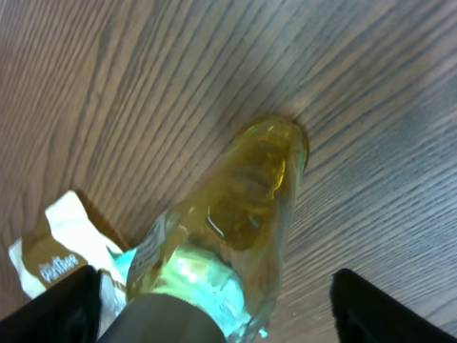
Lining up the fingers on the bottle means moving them 0.004 m left and 0.020 m up.
